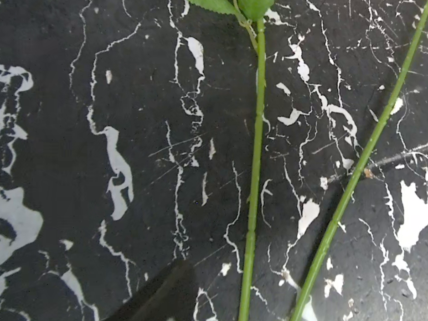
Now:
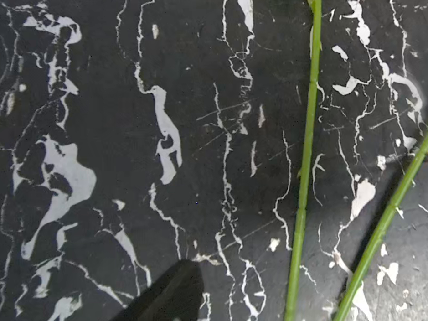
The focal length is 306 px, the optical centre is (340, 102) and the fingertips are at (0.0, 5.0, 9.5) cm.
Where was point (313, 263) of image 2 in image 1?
[263, 283]
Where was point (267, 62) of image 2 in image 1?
[216, 99]
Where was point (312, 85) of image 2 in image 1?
[259, 117]
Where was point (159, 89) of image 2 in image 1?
[111, 129]
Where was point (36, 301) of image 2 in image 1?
out of view
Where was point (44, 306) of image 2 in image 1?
out of view
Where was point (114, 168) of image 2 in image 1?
[62, 208]
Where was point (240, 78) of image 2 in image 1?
[191, 115]
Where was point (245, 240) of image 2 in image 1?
[197, 267]
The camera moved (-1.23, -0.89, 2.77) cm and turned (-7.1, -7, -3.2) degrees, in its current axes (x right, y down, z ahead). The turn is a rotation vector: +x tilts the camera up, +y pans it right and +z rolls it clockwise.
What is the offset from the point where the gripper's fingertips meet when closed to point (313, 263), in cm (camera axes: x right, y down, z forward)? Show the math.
In image 1: (263, 283)
Lens distortion: small
Without the rotation = (263, 283) rotated by (7.1, 7, 3.2) degrees = (297, 228)
Disparity in y = 228 - 263 = -35 px
Pixels from centre = 228 - 102 = 126 px
Depth = (focal length * move down - pixels from centre * move ahead) / disparity = (306 * (-0.89) - 126 * 2.77) / (-35) = (-272.34 - 349.02) / (-35) = -621.36 / (-35) = 17.8 cm
Right of the camera: about -1.5 cm
Down from the camera: about 8.7 cm
Offset = (right, down, depth) - fingertips = (-1.5, 8.7, 17.8) - (0.0, 5.0, 9.5) = (-1.5, 3.7, 8.3) cm
If I closed now, would that point be between the fingertips? no
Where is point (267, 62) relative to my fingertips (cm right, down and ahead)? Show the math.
In image 1: (216, 99)
Lens distortion: small
Without the rotation = (216, 99) rotated by (7.1, 7, 3.2) degrees = (258, 56)
Disparity in x = 258 - 267 = -9 px, too small to triangulate
Estimated depth: about 18.6 cm
Right of the camera = (x - centre x) * depth / focal length = (267 - 340) * 18.6 / 306 = -4.4 cm
Down from the camera = (y - centre y) * depth / focal length = (62 - 102) * 18.6 / 306 = -2.4 cm
Offset = (right, down, depth) - fingertips = (-4.4, -2.4, 18.6) - (0.0, 5.0, 9.5) = (-4.4, -7.4, 9.1) cm
If I closed now, would that point be between the fingertips? no
